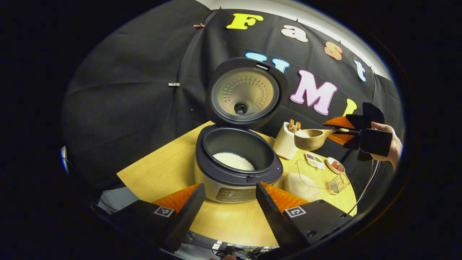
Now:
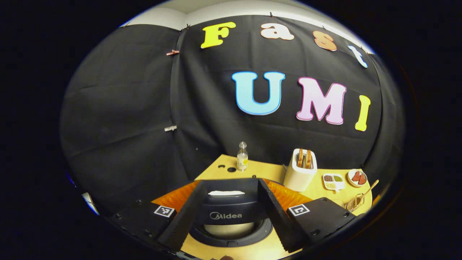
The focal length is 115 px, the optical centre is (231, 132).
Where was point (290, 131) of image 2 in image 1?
[282, 109]
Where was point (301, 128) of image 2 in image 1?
[292, 108]
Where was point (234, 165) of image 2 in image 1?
hidden
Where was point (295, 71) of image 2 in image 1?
[298, 64]
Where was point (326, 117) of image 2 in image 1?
[314, 105]
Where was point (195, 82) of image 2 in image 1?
[211, 51]
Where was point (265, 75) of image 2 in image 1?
[273, 60]
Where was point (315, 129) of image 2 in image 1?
[303, 113]
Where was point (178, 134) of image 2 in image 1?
[179, 91]
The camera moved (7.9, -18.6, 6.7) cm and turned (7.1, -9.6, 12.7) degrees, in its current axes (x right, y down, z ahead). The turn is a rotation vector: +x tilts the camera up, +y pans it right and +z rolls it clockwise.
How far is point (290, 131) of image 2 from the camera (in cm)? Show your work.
In image 1: (282, 109)
Lens distortion: too large to triangulate
Estimated depth ~ 64.0 cm
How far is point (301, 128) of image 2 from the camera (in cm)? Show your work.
In image 1: (292, 108)
Lens distortion: too large to triangulate
Estimated depth ~ 60.9 cm
